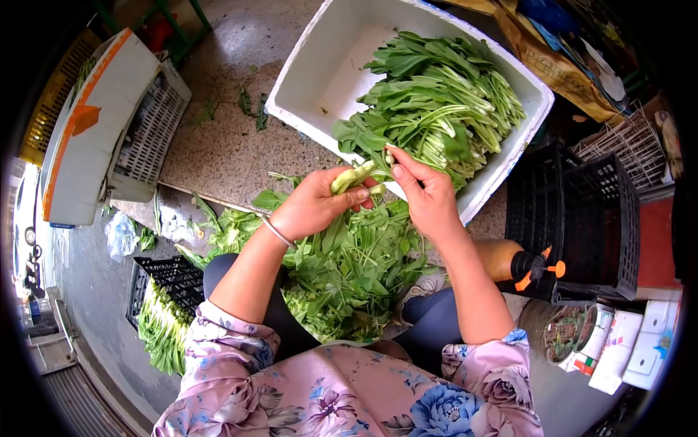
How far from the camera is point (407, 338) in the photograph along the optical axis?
411 millimetres

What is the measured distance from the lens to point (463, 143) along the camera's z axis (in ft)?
1.019

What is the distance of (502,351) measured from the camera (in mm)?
211

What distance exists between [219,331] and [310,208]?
19.6 cm

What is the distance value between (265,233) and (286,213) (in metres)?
0.033

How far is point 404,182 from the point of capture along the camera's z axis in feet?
0.838

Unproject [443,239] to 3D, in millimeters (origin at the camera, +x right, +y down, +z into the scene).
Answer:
(106, 13, 242)

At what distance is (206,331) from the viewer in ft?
0.727

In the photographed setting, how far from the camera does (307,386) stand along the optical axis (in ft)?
0.734

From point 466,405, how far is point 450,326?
17.3 centimetres

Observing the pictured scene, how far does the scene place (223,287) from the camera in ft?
0.809

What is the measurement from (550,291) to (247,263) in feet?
2.216

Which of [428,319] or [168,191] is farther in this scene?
[168,191]

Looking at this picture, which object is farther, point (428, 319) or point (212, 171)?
point (212, 171)

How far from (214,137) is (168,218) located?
1.472 feet

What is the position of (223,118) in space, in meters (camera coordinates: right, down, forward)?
(-0.474, -0.409, 0.664)

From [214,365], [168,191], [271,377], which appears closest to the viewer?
[214,365]

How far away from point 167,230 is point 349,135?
899mm

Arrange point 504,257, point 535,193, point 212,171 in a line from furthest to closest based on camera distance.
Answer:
point 212,171 → point 535,193 → point 504,257

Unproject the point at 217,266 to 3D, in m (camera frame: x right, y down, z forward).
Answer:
(-0.218, 0.063, 0.318)

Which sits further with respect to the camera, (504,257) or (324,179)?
(504,257)

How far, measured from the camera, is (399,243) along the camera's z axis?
61.4 cm

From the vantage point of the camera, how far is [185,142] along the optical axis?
2.138 ft
